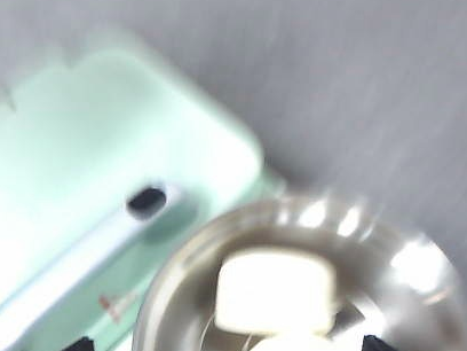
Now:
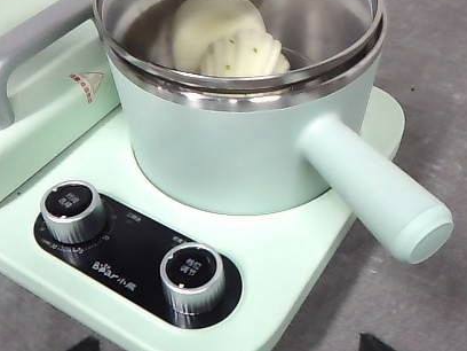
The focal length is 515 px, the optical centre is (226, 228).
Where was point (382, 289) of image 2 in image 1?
out of view
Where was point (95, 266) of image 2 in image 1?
out of view
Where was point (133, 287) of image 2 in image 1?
out of view
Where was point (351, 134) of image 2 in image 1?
out of view
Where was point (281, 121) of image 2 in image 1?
out of view
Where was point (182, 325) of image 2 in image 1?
out of view
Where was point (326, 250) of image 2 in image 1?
out of view
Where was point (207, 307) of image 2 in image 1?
out of view
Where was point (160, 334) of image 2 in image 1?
out of view
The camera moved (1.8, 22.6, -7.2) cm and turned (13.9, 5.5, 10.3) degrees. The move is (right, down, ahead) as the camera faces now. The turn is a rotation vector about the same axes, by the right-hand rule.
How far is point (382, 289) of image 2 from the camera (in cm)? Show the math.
In image 1: out of view, so can't triangulate
Estimated depth ≈ 34.0 cm
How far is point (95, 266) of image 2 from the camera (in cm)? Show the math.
In image 1: out of view, so can't triangulate
Estimated depth ≈ 28.6 cm
